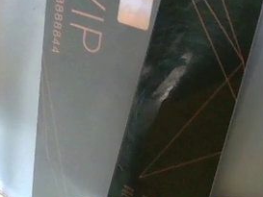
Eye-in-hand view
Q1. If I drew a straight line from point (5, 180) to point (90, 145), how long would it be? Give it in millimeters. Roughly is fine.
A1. 47

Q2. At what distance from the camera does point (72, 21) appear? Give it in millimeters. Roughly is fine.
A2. 104

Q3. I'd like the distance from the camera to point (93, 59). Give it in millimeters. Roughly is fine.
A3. 103

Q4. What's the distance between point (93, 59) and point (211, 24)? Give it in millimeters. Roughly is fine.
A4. 35

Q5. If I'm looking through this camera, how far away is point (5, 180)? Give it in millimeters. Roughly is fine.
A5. 140

